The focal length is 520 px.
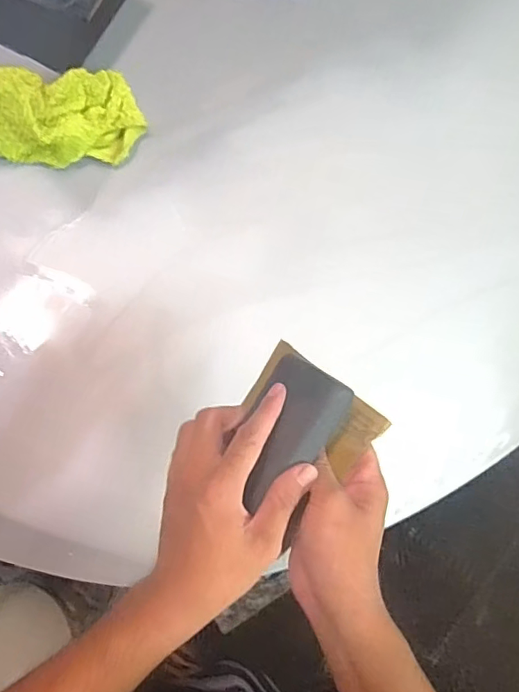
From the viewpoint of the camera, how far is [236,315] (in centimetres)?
60.1

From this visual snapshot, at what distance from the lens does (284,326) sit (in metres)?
0.64

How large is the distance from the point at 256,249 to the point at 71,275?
211mm

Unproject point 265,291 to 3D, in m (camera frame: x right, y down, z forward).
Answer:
(0.005, -0.063, 0.622)

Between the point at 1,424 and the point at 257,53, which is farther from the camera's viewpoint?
the point at 257,53

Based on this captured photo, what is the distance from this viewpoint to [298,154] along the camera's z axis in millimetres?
647

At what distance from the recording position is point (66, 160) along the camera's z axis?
0.56 meters

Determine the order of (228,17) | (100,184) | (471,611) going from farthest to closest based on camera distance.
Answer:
(471,611) → (228,17) → (100,184)

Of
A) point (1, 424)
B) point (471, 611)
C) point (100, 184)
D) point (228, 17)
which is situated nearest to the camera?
point (1, 424)

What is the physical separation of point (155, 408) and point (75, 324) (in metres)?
0.13

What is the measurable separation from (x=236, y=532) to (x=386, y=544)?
116.4 centimetres

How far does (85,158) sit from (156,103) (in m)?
0.10

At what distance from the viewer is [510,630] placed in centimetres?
121.7

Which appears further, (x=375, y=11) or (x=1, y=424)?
(x=375, y=11)

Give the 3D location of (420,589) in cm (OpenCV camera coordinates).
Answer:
(40.1, 61.5, 131.7)

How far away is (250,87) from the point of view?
0.64 metres

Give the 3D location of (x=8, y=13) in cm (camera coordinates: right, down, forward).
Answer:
(-28.7, -37.8, 59.4)

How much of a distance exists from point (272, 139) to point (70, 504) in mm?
473

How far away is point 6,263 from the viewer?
55.5 cm

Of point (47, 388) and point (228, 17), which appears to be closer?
point (47, 388)

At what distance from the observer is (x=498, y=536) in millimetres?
1293

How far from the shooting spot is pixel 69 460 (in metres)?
0.52

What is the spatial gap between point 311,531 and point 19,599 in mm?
1092
